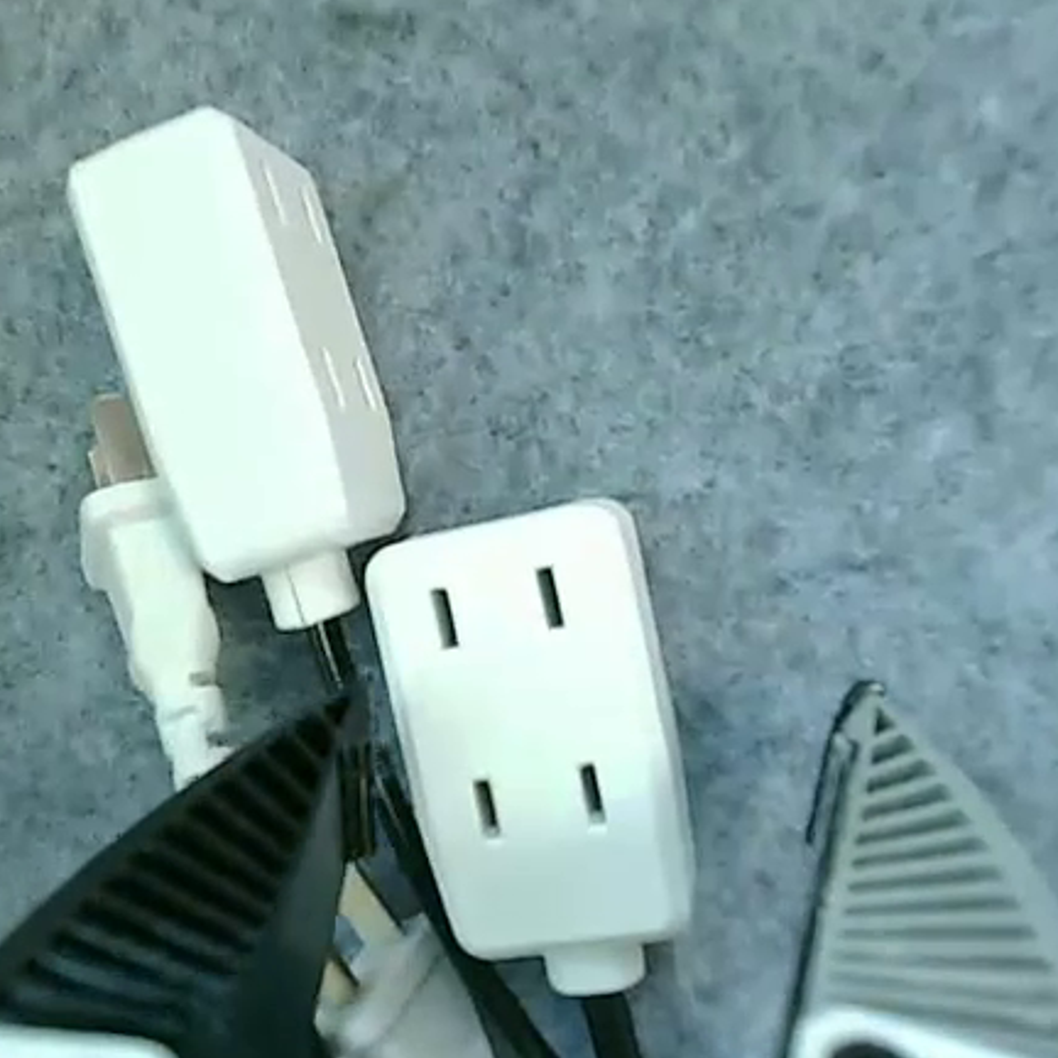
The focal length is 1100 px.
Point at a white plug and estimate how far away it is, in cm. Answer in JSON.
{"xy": [513, 623], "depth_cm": 12.0}
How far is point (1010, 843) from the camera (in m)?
0.097
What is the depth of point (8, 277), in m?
0.153
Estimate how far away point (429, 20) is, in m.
0.137
